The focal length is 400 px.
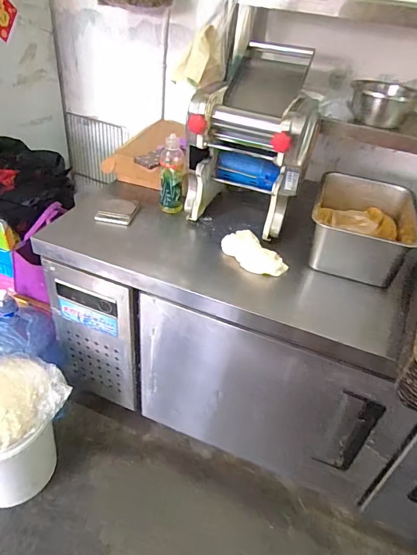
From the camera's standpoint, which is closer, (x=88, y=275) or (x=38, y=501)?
(x=88, y=275)

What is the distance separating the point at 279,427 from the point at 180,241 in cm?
74.3

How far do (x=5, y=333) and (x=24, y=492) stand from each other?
0.514m

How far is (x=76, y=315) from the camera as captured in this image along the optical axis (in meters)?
1.207

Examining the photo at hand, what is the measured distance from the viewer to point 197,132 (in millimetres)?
998

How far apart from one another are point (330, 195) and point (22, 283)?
99.8cm

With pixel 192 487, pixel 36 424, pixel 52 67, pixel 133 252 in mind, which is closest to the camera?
pixel 36 424

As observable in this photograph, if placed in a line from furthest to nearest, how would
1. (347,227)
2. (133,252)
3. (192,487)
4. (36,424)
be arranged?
(192,487) > (133,252) > (36,424) > (347,227)

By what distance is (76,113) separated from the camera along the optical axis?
1777 millimetres

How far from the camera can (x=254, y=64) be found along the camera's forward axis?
1219 millimetres

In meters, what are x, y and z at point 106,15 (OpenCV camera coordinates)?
(-0.379, -0.970, 1.480)

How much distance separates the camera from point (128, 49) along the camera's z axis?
5.013 ft

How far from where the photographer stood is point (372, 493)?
113.1 centimetres

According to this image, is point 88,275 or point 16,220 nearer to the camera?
point 88,275

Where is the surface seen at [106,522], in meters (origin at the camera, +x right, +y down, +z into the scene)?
(-0.330, 0.789, 1.288)

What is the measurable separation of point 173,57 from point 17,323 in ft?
3.619

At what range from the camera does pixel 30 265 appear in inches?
48.16

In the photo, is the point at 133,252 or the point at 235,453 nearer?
the point at 133,252

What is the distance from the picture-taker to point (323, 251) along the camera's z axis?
3.321 feet

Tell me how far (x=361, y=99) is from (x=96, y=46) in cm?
105.3

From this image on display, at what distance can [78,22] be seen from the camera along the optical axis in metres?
1.612

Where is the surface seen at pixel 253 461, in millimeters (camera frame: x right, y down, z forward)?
(159, 647, 1407)

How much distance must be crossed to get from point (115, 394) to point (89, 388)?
0.144 m
